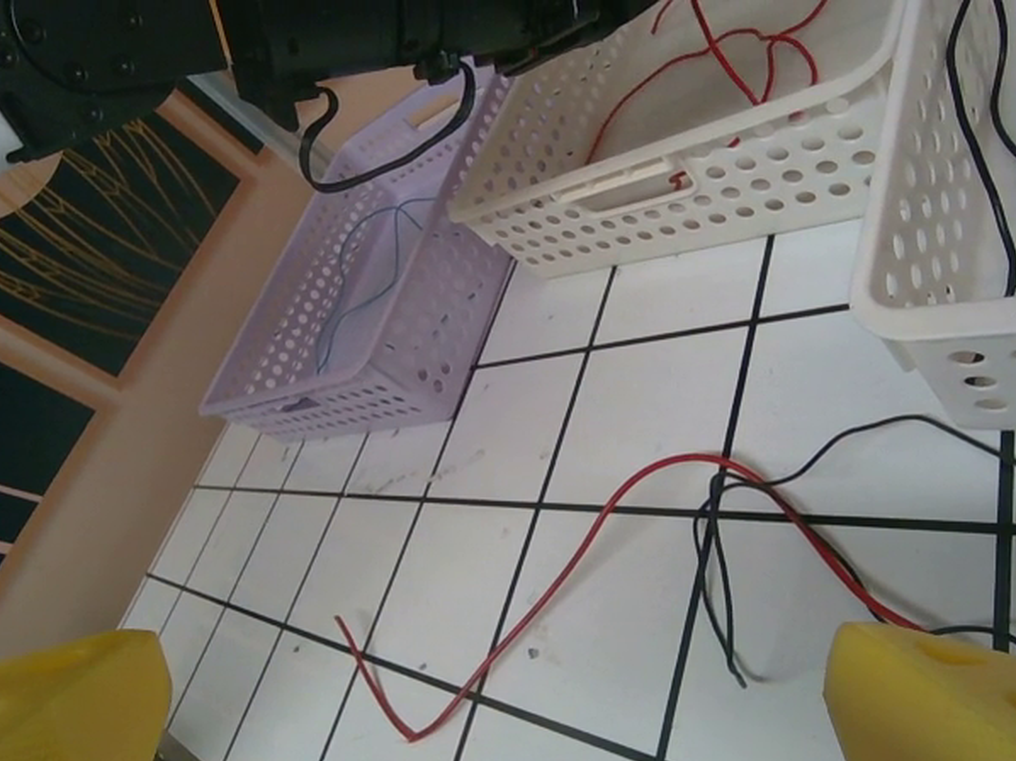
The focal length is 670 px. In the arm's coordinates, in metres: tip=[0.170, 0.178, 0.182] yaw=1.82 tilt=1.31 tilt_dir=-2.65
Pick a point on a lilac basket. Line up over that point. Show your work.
Lilac basket: at (362, 383)
Where the gripper would land: below the picture
Gap right in the picture ~ -0.191 m
Gap up in the picture ~ 0.264 m
Picture right, in the arm's axes = (cos(yaw), sin(yaw)) = (cos(1.82), sin(1.82)) = (-0.247, 0.969)
Picture up, in the arm's axes = (-sin(yaw), cos(yaw)) = (-0.969, -0.247)
Move = gap right * picture right + gap up * picture up = -0.191 * (-0.247, 0.969) + 0.264 * (-0.969, -0.247) = (-0.209, -0.250) m
New position = tip + move = (0.170, 0.178) + (-0.209, -0.250) = (-0.039, -0.072) m
Length of the move = sqrt((-0.209)**2 + (-0.250)**2) = 0.326 m
Lined up before moving (within 0.02 m)? 0.326 >= 0.02, so no
